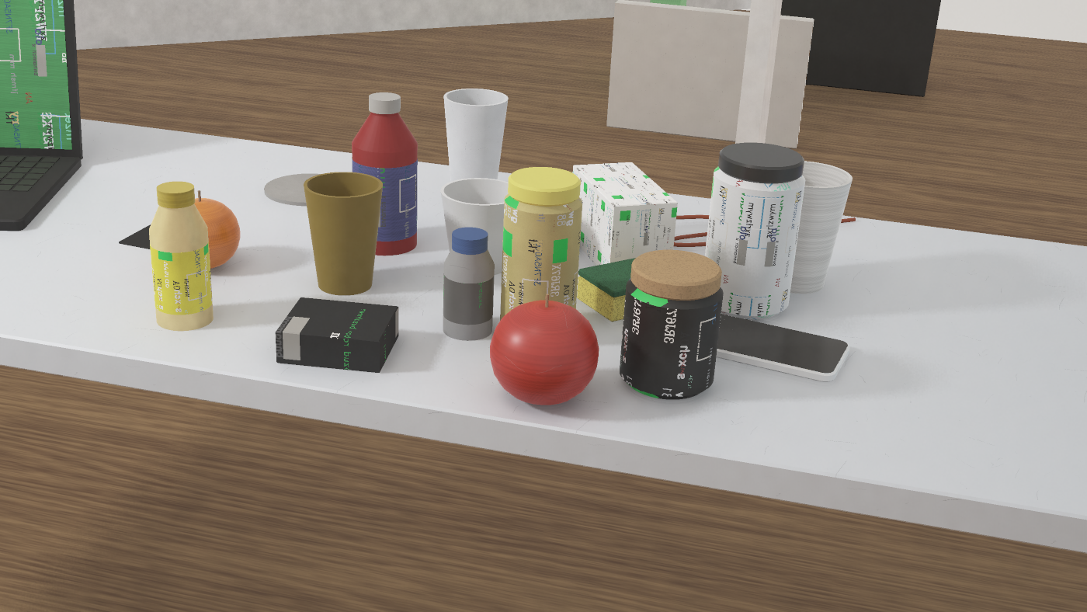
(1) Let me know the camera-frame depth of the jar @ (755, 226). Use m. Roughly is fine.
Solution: Roughly 1.1 meters.
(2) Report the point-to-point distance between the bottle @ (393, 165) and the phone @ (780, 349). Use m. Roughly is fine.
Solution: Roughly 0.4 meters.
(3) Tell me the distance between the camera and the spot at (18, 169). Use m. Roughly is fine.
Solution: Roughly 1.4 meters.
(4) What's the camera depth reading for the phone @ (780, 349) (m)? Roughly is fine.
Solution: Roughly 1.1 meters.
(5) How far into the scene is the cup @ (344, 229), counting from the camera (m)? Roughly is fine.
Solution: Roughly 1.1 meters.
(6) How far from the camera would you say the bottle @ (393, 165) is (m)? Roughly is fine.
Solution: Roughly 1.2 meters.
